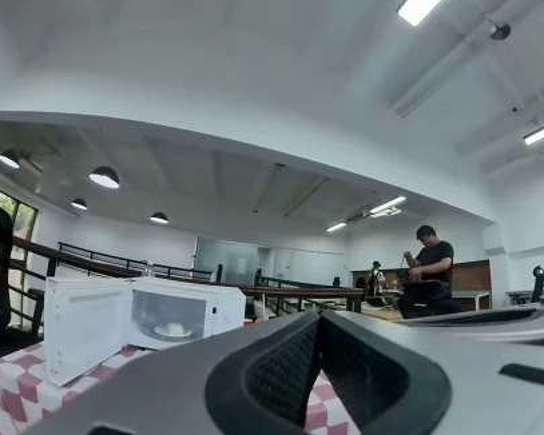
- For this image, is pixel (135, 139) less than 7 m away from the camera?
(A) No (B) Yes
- B
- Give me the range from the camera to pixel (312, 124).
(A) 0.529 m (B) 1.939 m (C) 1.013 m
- B
